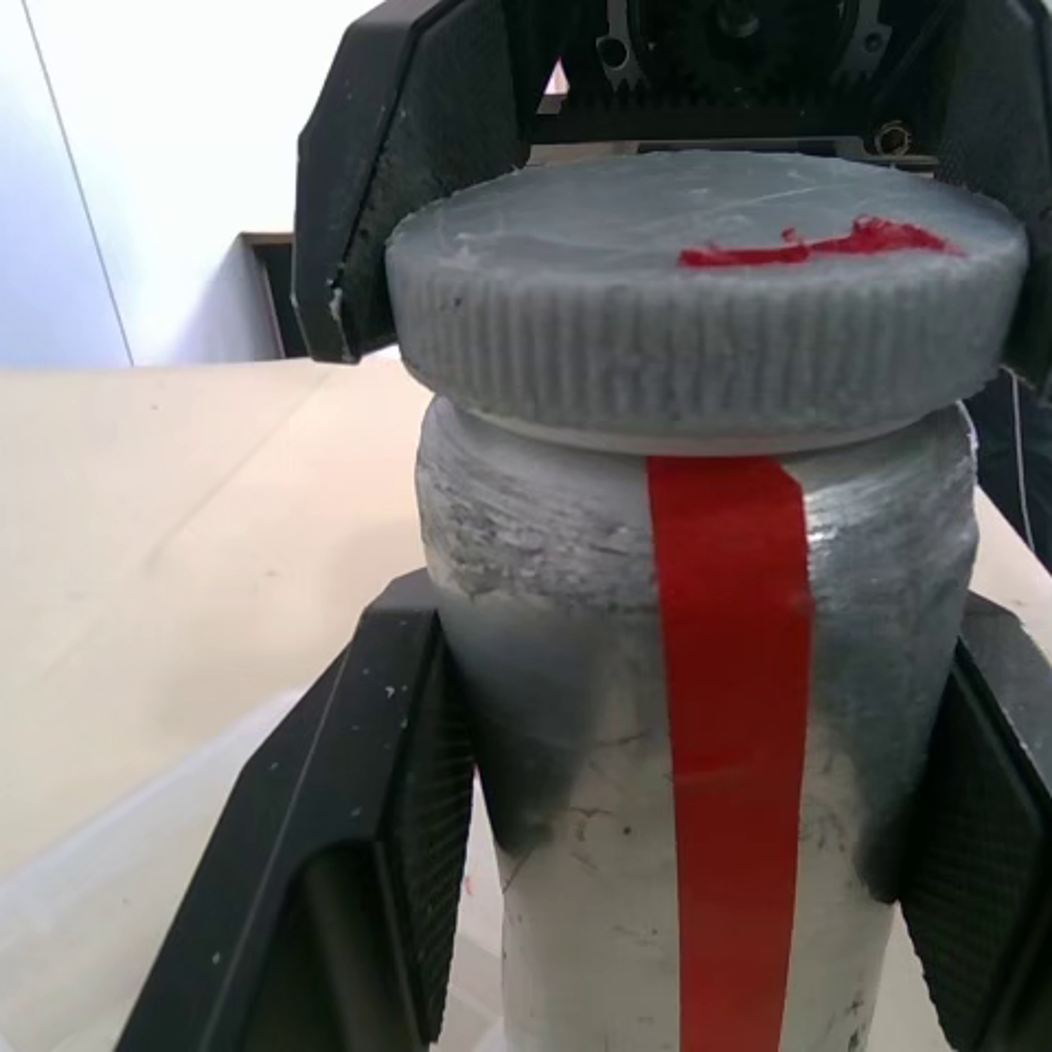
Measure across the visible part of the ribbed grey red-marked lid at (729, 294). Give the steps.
Actual size ~ 4.3 cm
Edge pixels: (393, 294), (1015, 294)
Apparent size = 1015 - 393 = 622 px
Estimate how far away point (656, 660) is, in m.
0.06
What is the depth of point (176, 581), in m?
0.33
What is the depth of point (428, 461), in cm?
6.7
